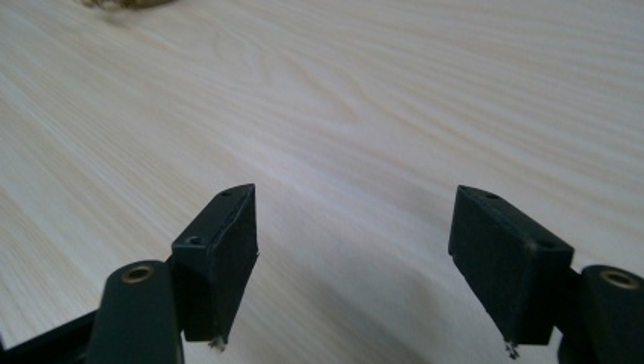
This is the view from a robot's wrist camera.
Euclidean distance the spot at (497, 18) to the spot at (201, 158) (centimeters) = 19.8
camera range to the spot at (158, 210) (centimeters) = 15.0
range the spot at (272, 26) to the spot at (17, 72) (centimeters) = 16.8
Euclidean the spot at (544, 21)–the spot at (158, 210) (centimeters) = 24.4
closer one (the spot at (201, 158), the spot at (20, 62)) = spot at (201, 158)
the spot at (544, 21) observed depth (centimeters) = 20.1
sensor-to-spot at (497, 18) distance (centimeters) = 20.6
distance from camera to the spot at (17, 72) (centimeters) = 21.3
